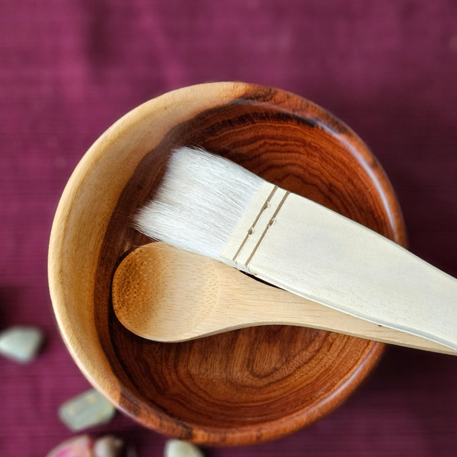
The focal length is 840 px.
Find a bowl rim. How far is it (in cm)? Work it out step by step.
Location: (105, 372)
Opposite edges: (191, 85), (209, 443)
Apparent size = sqrt((209 - 191)^2 + (443 - 85)^2) = 358 px
Real size ≈ 11.1 cm
Depth = focal length * real size / apparent size = 840 * 11.1 / 358 = 26.0 cm
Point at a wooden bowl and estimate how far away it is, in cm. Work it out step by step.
Location: (229, 361)
Opposite edges: (193, 440), (231, 83)
Apparent size = sqrt((231 - 193)^2 + (440 - 83)^2) = 359 px
Real size ≈ 11.9 cm
Depth = focal length * real size / apparent size = 840 * 11.9 / 359 = 27.8 cm
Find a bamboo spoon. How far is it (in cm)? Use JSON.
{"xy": [238, 300], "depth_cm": 26.6}
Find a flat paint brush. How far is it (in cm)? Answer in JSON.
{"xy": [398, 290], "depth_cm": 24.2}
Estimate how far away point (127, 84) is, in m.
0.350
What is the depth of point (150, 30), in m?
0.353
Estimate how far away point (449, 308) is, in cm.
23.9
